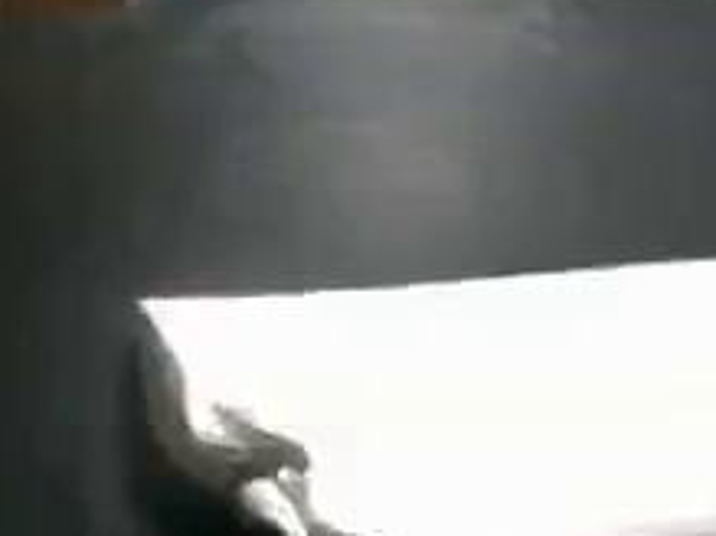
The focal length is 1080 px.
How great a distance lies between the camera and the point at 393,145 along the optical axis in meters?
0.432

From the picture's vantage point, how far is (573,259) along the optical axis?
0.358 m

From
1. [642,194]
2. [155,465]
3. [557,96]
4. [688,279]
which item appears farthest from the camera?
[557,96]

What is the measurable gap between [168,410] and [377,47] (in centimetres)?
30.3

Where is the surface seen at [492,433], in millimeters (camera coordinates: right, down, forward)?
(31, 40, 262)

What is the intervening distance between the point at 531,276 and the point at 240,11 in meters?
0.302

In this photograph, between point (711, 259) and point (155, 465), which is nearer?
point (155, 465)

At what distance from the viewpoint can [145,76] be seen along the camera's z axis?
19.25 inches

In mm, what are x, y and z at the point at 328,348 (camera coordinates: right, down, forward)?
(-9, 21, 289)

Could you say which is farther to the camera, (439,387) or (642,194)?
(642,194)

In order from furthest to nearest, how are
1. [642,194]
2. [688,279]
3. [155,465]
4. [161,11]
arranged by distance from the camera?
[161,11]
[642,194]
[688,279]
[155,465]

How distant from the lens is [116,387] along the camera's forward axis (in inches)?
11.33

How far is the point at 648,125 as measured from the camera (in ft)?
1.492

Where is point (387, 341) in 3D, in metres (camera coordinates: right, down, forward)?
(0.007, 0.020, 0.292)

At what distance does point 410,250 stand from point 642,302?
0.078 meters

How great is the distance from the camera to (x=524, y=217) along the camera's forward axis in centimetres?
38.3

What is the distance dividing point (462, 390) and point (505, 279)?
0.060m

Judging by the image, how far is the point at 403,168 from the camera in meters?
0.414

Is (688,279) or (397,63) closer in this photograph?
(688,279)

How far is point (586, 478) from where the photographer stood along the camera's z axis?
0.251 meters

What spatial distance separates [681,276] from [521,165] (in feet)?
0.343

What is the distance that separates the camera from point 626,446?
0.263 metres

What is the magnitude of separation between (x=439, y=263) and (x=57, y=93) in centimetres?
21.2
